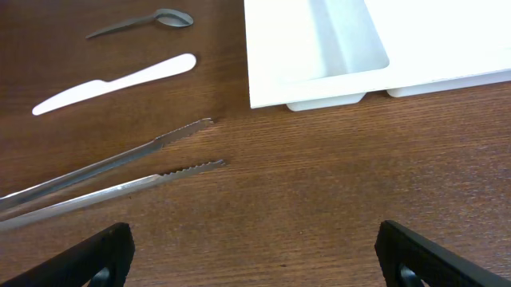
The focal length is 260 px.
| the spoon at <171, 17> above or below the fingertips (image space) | Above. |
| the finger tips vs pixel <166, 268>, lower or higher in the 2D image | Higher. |
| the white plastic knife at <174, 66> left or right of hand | Left. |
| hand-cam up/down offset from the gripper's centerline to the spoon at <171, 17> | Up 73 mm. |
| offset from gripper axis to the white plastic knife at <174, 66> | Left 81 mm, then up 29 mm. |
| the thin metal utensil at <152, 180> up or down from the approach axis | Down. |
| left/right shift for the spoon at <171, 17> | Left 96 mm. |
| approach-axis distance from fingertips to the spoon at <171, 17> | 253 mm. |
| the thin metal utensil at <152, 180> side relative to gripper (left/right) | Left. |
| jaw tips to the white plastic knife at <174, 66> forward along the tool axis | 193 mm. |
